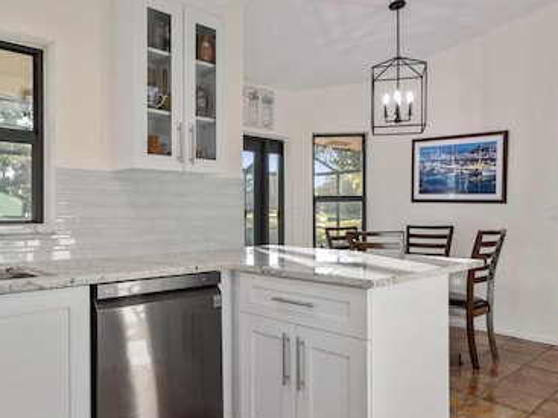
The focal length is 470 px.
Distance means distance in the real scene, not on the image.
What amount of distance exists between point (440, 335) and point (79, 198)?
179 centimetres

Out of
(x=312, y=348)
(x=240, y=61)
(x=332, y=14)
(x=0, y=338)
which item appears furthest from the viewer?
(x=332, y=14)

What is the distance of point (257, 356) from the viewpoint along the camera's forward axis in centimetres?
204

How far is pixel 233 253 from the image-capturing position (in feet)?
8.44

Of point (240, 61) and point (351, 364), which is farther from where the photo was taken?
point (240, 61)

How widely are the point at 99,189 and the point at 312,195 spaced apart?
3.23 meters

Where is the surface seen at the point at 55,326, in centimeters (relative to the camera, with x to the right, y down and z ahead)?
(-80, 42, 162)

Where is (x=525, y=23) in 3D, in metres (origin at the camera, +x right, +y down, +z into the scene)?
(2.09, -1.59, 4.31)

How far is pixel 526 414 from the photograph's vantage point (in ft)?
8.76

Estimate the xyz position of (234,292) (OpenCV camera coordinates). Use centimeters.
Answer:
(-21, 39, 217)

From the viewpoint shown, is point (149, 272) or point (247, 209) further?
point (247, 209)

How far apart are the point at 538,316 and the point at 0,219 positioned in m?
4.23

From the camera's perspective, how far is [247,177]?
5.05 metres

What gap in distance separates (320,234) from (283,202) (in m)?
0.55

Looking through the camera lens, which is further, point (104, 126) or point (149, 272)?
point (104, 126)

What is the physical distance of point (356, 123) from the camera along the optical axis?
5.29 meters

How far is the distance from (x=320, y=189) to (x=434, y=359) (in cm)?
351

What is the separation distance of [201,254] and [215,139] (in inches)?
25.5

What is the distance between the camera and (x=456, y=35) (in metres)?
4.51

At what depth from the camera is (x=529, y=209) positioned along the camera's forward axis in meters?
4.32

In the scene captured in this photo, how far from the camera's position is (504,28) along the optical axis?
4422 mm

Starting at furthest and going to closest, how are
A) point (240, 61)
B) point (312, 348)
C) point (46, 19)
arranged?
point (240, 61)
point (46, 19)
point (312, 348)

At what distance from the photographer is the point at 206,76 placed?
2.63 metres
